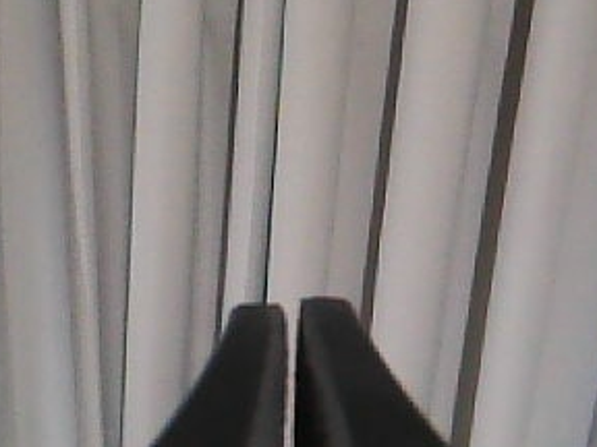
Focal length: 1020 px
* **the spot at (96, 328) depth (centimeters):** 102.3
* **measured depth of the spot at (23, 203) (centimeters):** 95.4
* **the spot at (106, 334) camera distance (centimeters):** 103.9
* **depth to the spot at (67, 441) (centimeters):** 107.4
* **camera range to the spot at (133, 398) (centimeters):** 105.6
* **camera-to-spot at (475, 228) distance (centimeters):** 100.6
